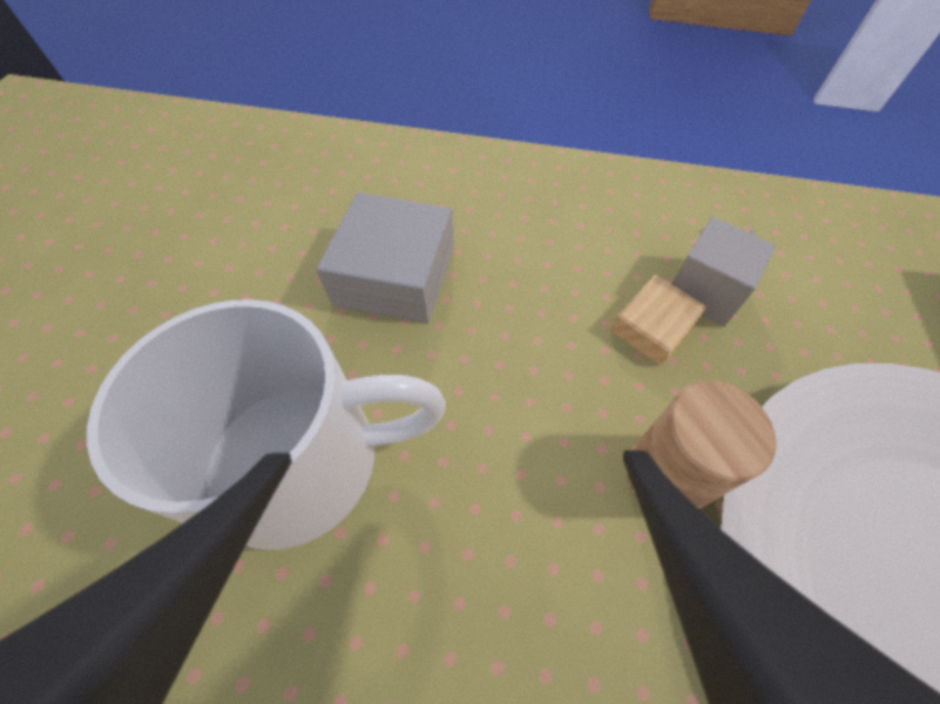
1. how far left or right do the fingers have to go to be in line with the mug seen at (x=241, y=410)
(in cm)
left: 11.4
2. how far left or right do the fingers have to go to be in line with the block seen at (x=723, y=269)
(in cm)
right: 13.3
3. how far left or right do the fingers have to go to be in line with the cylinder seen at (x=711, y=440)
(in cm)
right: 8.9
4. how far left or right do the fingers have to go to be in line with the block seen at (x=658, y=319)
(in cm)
right: 10.0
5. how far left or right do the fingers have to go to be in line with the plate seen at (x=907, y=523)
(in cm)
right: 20.1
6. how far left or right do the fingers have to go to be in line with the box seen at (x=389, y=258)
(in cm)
left: 4.5
